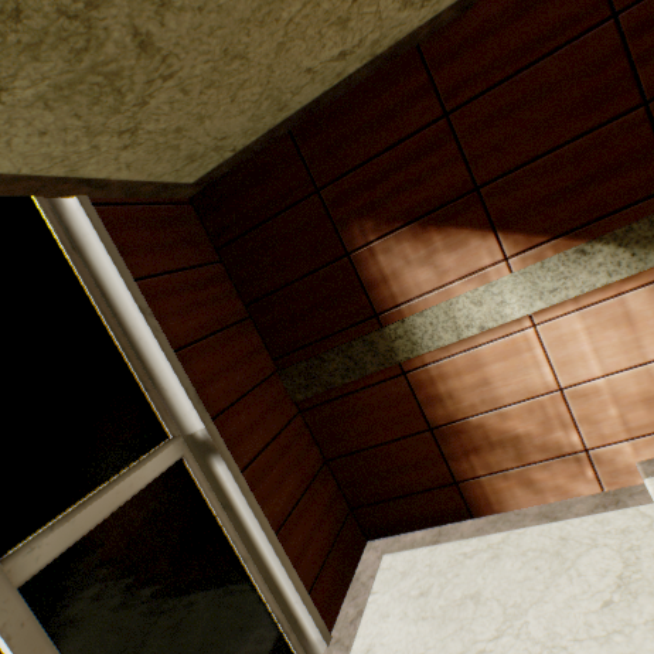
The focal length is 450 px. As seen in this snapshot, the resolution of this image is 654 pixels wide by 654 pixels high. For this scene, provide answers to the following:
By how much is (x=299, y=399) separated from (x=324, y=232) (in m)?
1.40

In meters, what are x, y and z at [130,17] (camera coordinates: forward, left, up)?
(1.63, 0.65, 1.04)

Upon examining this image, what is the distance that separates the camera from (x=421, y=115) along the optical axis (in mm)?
2967

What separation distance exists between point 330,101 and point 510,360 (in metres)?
2.17

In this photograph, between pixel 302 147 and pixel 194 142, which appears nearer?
pixel 194 142

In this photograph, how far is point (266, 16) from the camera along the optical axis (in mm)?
1943

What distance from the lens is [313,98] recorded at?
2.95 m

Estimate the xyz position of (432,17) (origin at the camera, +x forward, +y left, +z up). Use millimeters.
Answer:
(2612, -608, 1747)

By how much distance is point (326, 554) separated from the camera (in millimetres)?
3434

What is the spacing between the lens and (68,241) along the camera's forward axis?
2.82 meters

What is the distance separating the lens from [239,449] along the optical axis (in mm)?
3099

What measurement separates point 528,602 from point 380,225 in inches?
102

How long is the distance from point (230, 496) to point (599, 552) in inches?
93.0

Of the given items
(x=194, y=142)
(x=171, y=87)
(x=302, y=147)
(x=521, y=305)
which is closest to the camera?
(x=171, y=87)

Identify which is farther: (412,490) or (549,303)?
(412,490)

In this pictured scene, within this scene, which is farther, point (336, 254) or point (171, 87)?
point (336, 254)

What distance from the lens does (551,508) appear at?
127 inches

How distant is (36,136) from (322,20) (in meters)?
1.35

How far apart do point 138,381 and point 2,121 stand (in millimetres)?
1506

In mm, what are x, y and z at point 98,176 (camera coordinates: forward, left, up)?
(2655, 1259, 832)

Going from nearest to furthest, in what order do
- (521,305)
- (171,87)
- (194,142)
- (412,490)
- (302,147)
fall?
(171,87), (194,142), (521,305), (302,147), (412,490)

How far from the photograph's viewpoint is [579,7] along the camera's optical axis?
8.31 feet

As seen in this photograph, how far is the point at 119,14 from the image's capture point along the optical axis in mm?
1595
